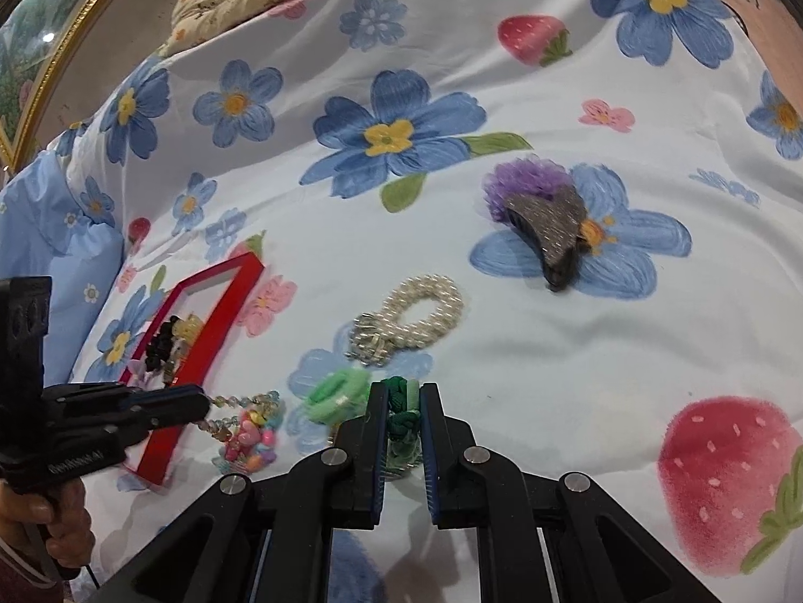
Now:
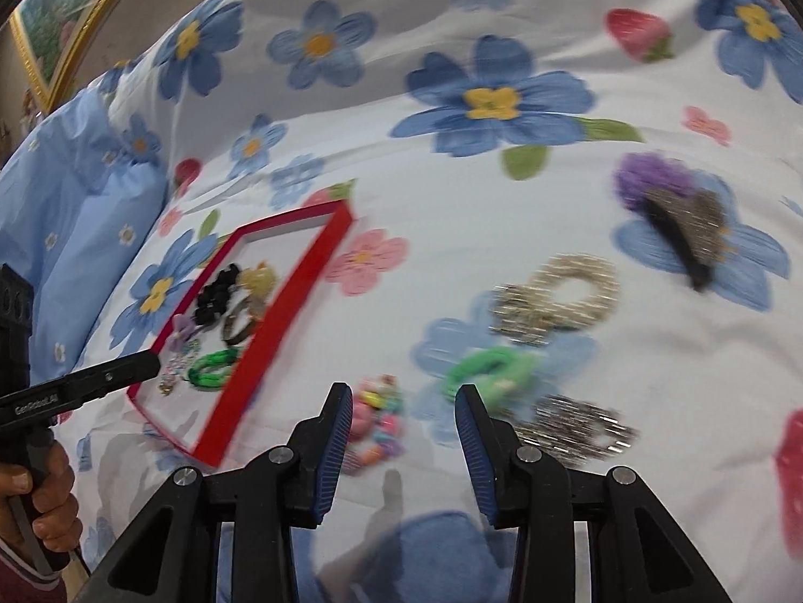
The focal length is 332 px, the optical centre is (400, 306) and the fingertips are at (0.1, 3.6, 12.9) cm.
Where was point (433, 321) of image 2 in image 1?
[305, 352]
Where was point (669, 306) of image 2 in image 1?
[517, 312]
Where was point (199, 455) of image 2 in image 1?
[142, 475]
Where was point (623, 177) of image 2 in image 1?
[490, 191]
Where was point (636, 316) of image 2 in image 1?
[477, 328]
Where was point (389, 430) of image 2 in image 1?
[268, 443]
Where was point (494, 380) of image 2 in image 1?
[336, 399]
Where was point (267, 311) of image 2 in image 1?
[188, 356]
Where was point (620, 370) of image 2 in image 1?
[455, 382]
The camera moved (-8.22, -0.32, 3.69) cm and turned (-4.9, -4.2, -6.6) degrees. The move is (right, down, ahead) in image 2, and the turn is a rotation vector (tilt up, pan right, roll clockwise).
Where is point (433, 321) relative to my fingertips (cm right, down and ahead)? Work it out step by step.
In image 1: (305, 352)
Lens distortion: small
With the camera's turn undone = (305, 352) rotated by (4.9, 4.2, 6.6) degrees = (328, 313)
Parallax in x = 328 - 433 = -105 px
Pixels from centre = 328 - 400 = -72 px
Depth = (focal length × move right - pixels from centre × move ahead) / parallax = (332 × (-8.22) - (-72) × 3.69) / (-105) = (-2729.04 - (-265.68)) / (-105) = -2463.36 / (-105) = 23.5 cm
Right of the camera = (x - centre x) × depth / focal length = (433 - 400) × 23.5 / 332 = 2.3 cm
Down from the camera = (y - centre y) × depth / focal length = (321 - 306) × 23.5 / 332 = 1.1 cm
From the fingertips = (right, down, depth) - fingertips = (2.3, 1.1, 23.5) - (0.1, 3.6, 12.9) = (2.2, -2.5, 10.6) cm
If I closed now, would that point be between the fingertips? no
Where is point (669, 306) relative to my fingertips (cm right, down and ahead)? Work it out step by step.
In image 1: (517, 312)
Lens distortion: too large to triangulate
Depth by eye ≈ 15.9 cm
Right of the camera ≈ 17.1 cm
Down from the camera ≈ 0.0 cm
From the fingertips = (right, down, depth) - fingertips = (17.1, 0.0, 15.9) - (0.1, 3.6, 12.9) = (17.0, -3.6, 3.0) cm
If I closed now, would that point be between the fingertips? no
